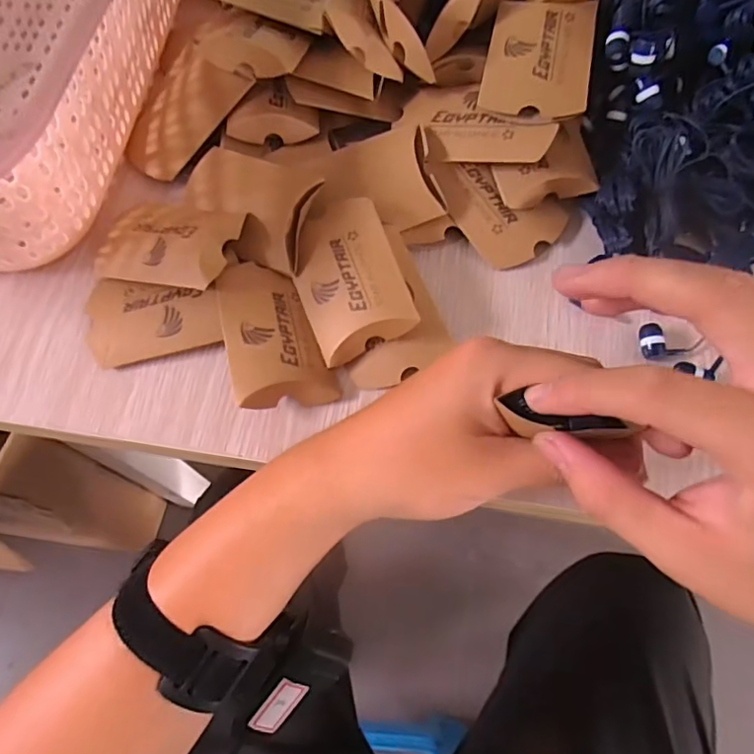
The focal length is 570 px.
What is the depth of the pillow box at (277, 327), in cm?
30.5
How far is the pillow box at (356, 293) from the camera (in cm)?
30.7
